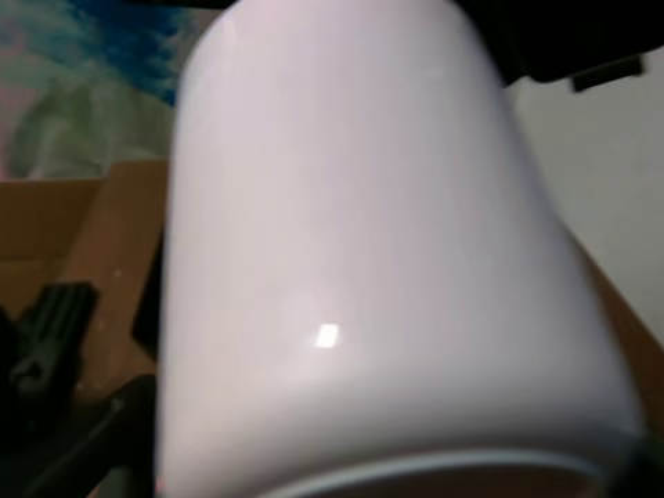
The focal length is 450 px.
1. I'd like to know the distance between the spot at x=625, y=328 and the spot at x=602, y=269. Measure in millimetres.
113 mm
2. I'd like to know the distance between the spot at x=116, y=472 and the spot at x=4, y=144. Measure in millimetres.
1009 mm
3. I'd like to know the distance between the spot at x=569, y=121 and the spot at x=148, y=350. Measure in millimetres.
740 mm
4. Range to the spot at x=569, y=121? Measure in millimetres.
750 mm
